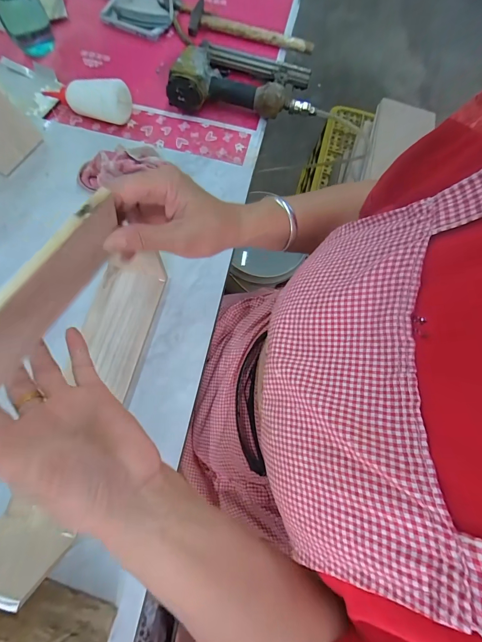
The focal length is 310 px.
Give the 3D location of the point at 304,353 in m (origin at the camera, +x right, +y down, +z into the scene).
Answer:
(0.047, 0.023, 0.245)

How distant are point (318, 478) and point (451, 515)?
0.073 m

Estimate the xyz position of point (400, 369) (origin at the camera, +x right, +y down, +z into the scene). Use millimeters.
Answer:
(95, 28, 200)

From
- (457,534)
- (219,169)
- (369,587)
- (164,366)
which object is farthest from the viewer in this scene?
(219,169)

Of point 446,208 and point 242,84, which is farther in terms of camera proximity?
point 242,84

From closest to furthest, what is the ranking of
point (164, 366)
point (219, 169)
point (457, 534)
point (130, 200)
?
point (457, 534) → point (130, 200) → point (164, 366) → point (219, 169)

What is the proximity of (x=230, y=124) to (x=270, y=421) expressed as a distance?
50.9 cm

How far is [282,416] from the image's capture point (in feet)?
0.803

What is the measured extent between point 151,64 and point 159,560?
728 mm

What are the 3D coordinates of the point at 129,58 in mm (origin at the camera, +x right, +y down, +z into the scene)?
(-222, -520, 553)

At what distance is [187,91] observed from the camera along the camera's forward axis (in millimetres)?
476

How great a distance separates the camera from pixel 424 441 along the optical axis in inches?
6.86

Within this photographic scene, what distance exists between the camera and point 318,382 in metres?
0.228

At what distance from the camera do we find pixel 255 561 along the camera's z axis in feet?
0.778

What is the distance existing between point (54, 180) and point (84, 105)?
145 mm

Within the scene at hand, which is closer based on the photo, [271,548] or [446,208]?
[446,208]

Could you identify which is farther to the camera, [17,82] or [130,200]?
[17,82]

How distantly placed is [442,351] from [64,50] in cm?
80.4

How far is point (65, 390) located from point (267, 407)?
16.1 cm

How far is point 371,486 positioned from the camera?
0.185 m

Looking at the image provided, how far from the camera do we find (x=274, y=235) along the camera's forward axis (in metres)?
0.303

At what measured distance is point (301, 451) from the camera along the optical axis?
0.736 ft

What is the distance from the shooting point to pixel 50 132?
0.474 meters
